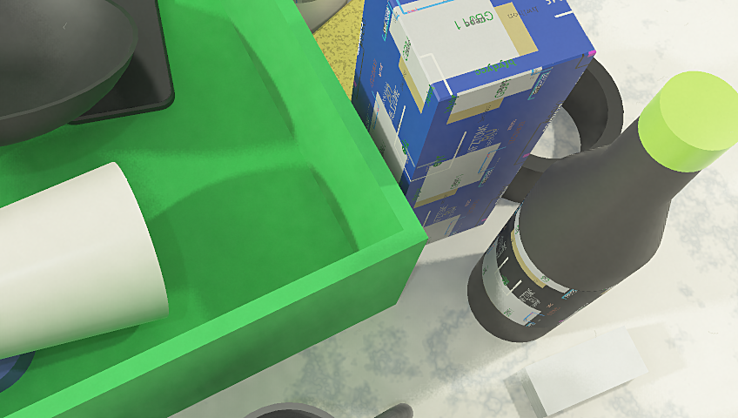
Q1. distance from the block @ 581,372 to the bottle @ 600,212?
A1. 6.4 in.

Q2. Do you think the bottle @ 600,212 or the block @ 581,372 is closer to the camera?
A2. The bottle.

Q3. Estimate the true distance between the box @ 463,96 and the spot at 577,50.
A3. 2.0 in.

Q4. Order the box @ 463,96 and the spot at 327,36 by distance to the camera: which is closest?
A4. The box @ 463,96.

